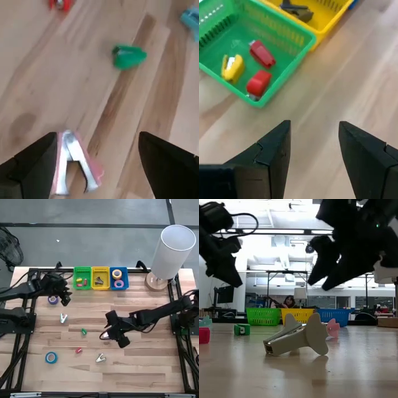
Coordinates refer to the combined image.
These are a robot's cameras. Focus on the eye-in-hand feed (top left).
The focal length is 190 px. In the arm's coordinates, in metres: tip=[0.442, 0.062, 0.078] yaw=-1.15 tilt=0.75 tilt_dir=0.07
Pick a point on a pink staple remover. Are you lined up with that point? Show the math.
Pink staple remover: pixel (81, 155)
Where the gripper would land if lowered straight down: (69, 151)
Offset right in the picture: about 0.011 m
Offset up in the picture: about -0.003 m
Picture right, in the arm's axes = (cos(yaw), sin(yaw)) = (cos(-1.15), sin(-1.15)) = (0.408, -0.913)
Picture up, in the arm's axes = (-sin(yaw), cos(yaw)) = (0.913, 0.408)
Move = offset right * picture right + offset up * picture up = 0.011 * (0.408, -0.913) + (-0.003) * (0.913, 0.408) = (0.002, -0.011) m
Target = tip + move = (0.442, 0.062) + (0.002, -0.011) = (0.444, 0.051) m
Distance to move = sqrt(0.002^2 + (-0.011)^2) = 0.011 m
Lined up (within 0.02 m)? 0.011 < 0.02, so yes
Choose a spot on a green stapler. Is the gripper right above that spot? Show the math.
Green stapler: pixel (129, 56)
Where the gripper would land if lowered straight down: (69, 151)
Offset right in the picture: about 0.063 m
Offset up in the picture: about 0.107 m
Picture right, in the arm's axes = (cos(yaw), sin(yaw)) = (cos(-1.15), sin(-1.15)) = (0.408, -0.913)
Picture up, in the arm's axes = (-sin(yaw), cos(yaw)) = (0.913, 0.408)
Move = offset right * picture right + offset up * picture up = 0.063 * (0.408, -0.913) + 0.107 * (0.913, 0.408) = (0.123, -0.014) m
Target = tip + move = (0.442, 0.062) + (0.123, -0.014) = (0.565, 0.048) m
Distance to move = sqrt(0.123^2 + (-0.014)^2) = 0.124 m
Lined up (within 0.02 m)? 0.124 >= 0.02, so no
